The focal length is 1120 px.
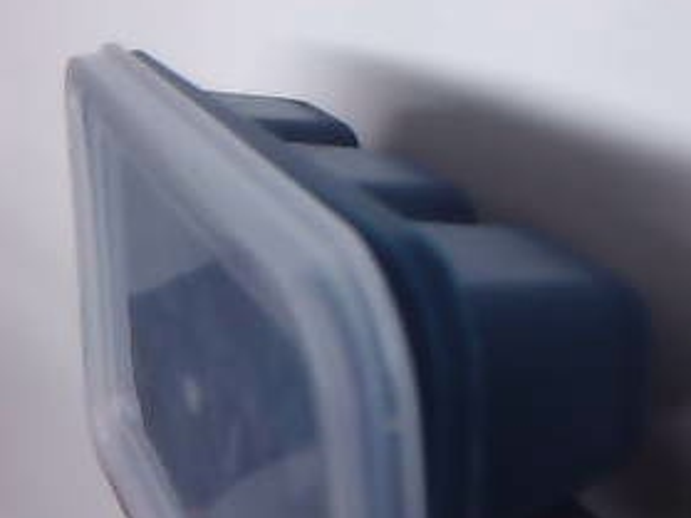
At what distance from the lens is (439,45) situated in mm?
170

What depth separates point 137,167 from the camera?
151 millimetres

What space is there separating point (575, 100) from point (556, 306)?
1.66 inches

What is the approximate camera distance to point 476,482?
3.68 inches

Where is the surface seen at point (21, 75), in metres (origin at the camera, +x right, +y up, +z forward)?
(-0.106, 0.061, 0.391)

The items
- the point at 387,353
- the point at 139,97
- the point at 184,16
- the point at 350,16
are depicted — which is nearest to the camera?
the point at 387,353

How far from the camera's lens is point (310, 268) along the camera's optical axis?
97mm

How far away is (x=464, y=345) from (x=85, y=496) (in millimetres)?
274

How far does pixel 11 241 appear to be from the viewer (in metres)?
0.41

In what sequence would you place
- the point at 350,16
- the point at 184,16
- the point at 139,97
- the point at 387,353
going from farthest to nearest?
the point at 184,16 → the point at 350,16 → the point at 139,97 → the point at 387,353

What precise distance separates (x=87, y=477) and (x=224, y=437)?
0.22 meters

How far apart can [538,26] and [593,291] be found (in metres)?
0.05

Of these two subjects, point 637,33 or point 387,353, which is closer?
point 387,353

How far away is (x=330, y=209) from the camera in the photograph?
0.10 meters

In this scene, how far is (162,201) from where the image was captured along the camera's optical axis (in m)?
0.14

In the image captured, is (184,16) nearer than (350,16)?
No

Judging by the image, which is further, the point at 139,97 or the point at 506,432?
the point at 139,97

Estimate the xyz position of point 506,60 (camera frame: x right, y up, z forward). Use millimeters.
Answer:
(22, 28, 155)

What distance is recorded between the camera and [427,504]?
90 mm

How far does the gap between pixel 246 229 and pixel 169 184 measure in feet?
0.10

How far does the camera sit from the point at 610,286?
11.7 centimetres

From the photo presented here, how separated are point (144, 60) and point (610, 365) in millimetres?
81

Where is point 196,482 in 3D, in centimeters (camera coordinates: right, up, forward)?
(-1.9, -2.8, 14.9)
